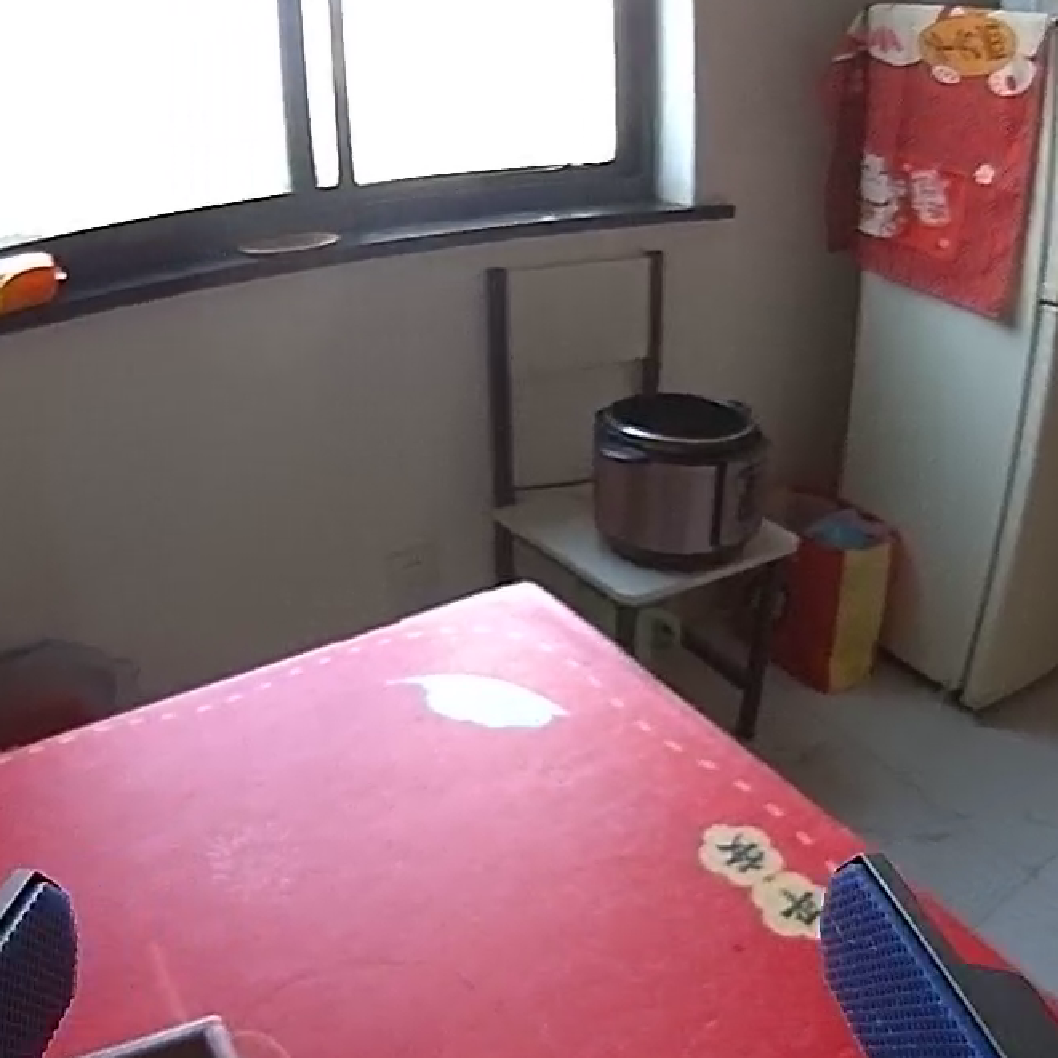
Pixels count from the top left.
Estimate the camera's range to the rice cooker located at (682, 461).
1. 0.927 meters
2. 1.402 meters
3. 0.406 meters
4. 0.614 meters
2

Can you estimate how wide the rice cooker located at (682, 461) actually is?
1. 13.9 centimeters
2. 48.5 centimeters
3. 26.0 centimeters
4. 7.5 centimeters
3

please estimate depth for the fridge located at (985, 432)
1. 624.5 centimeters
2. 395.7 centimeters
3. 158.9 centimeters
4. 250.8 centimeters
3

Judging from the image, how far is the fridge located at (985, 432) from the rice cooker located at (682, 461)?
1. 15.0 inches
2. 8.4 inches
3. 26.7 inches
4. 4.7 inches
3

